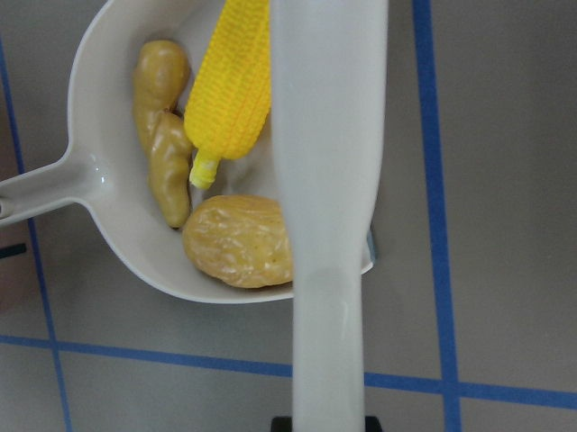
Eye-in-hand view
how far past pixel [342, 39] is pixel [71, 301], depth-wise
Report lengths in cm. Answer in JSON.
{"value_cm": 30.4}
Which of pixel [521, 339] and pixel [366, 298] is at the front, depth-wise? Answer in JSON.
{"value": "pixel [521, 339]"}
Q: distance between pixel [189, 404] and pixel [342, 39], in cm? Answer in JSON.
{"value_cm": 34.7}
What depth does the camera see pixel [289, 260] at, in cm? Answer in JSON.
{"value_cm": 25.1}
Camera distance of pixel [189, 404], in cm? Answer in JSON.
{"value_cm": 36.6}
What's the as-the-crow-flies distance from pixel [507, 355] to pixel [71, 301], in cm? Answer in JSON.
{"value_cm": 38.6}
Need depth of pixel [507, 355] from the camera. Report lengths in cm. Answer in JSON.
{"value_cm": 24.6}
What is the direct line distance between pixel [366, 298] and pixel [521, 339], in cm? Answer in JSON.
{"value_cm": 9.3}
